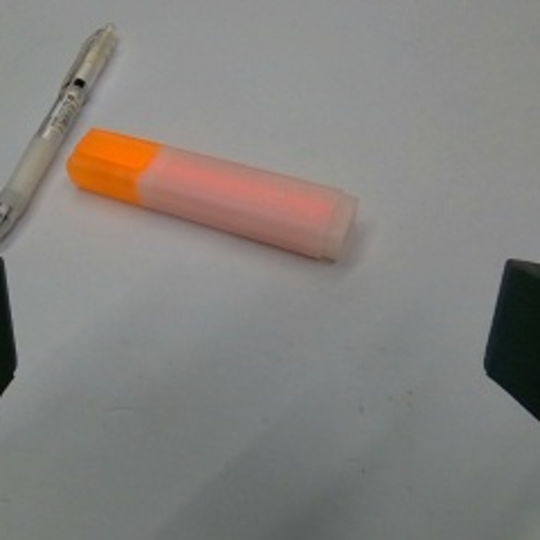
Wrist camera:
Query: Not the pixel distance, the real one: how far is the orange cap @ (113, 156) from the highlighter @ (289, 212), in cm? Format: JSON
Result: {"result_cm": 7.4}
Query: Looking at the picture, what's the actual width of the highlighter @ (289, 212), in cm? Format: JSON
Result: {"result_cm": 2.5}
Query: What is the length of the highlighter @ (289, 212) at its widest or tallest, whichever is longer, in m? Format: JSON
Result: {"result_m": 0.114}
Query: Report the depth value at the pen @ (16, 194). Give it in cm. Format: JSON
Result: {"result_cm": 20.6}
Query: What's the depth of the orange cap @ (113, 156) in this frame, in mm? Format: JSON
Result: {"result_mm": 194}
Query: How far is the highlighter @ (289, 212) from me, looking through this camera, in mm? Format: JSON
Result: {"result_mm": 172}
